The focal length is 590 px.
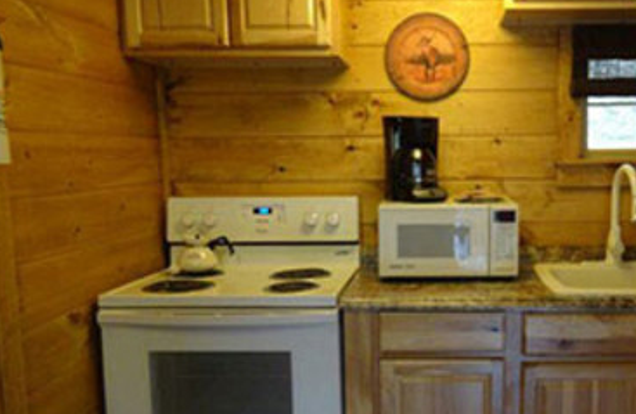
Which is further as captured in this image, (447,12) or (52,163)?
(447,12)

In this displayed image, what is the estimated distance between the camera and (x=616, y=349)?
1.69m

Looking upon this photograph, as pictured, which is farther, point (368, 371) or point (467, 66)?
point (467, 66)

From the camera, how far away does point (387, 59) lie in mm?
2366

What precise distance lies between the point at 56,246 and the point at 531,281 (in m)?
1.46

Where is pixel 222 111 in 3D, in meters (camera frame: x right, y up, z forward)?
(-0.37, 0.38, 2.51)

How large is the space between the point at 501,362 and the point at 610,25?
1360 mm

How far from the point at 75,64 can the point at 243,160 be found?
0.73 m

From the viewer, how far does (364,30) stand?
2379 millimetres

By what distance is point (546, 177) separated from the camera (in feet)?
7.46

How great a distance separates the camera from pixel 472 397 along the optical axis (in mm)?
1787

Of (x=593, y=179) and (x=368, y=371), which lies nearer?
(x=368, y=371)

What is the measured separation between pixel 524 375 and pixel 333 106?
1.29 meters

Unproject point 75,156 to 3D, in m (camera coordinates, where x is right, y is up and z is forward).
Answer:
(-0.70, 0.14, 1.93)

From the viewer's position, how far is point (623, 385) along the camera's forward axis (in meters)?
1.69

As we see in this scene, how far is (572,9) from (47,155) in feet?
5.55

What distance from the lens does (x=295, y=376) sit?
1850 millimetres

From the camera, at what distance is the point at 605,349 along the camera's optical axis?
1.69m

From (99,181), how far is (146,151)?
1.23 ft

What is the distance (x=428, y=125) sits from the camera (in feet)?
7.32

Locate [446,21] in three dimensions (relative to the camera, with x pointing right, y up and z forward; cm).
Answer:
(50, 72, 231)
